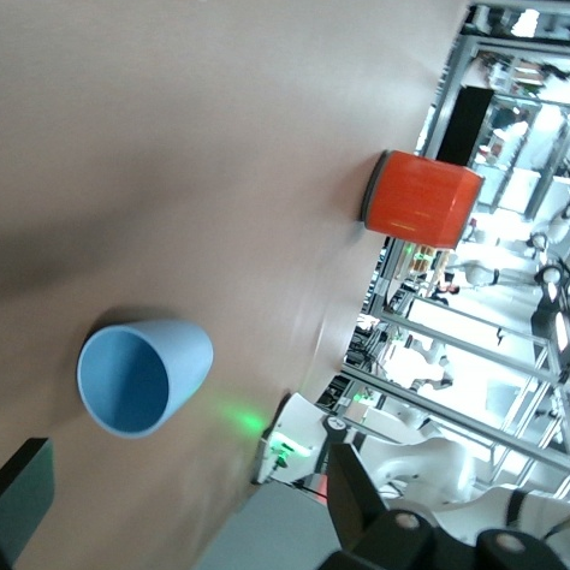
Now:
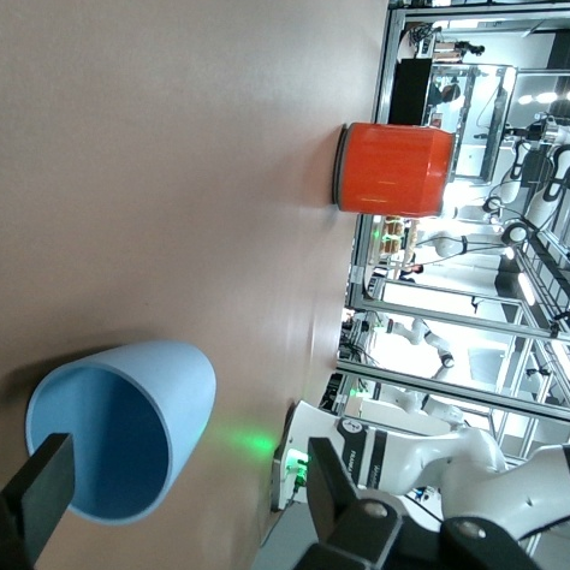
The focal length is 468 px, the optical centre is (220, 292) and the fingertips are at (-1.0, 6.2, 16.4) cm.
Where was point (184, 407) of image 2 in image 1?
[184, 370]
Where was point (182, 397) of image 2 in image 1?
[184, 362]
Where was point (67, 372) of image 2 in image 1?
[109, 332]
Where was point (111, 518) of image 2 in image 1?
[118, 430]
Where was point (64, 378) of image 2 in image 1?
[105, 335]
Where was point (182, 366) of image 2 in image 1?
[188, 340]
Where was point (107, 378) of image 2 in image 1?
[134, 339]
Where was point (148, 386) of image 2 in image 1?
[161, 349]
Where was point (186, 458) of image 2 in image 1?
[178, 406]
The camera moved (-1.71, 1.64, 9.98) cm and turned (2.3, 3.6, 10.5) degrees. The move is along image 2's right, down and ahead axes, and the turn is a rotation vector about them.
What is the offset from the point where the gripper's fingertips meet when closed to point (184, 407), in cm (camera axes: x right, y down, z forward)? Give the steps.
In image 1: (184, 370)
Lens distortion: small, but the point shifts too little to triangulate reliably
Estimated depth ~ 23.6 cm
Right of the camera = (x - centre x) * depth / focal length = (184 - 220) * 23.6 / 468 = -1.8 cm
Down from the camera = (y - centre y) * depth / focal length = (407 - 292) * 23.6 / 468 = 5.8 cm
Offset = (right, down, depth) - fingertips = (-1.8, 5.8, 23.6) - (-1.0, 6.2, 16.4) = (-0.8, -0.4, 7.2) cm
Between the fingers? no
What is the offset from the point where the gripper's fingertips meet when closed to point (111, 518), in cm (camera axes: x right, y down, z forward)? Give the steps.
In image 1: (118, 430)
Lens distortion: small
With the camera's turn undone = (118, 430) rotated by (-2.3, -3.6, -10.5) degrees = (115, 472)
Shift in y = 472 - 518 = -46 px
Pixels from centre = 472 - 292 = 180 px
Depth = (focal length * move down - pixels from centre * move ahead) / shift = (468 * 1.64 - 180 * 9.98) / (-46) = (767.52 - 1796.4) / (-46) = -1028.88 / (-46) = 22.4 cm
Right of the camera = (x - centre x) * depth / focal length = (111 - 220) * 22.4 / 468 = -5.2 cm
Down from the camera = (y - centre y) * depth / focal length = (518 - 292) * 22.4 / 468 = 10.8 cm
Offset = (right, down, depth) - fingertips = (-5.2, 10.8, 22.4) - (-1.0, 6.2, 16.4) = (-4.2, 4.6, 6.0) cm
Between the fingers? no
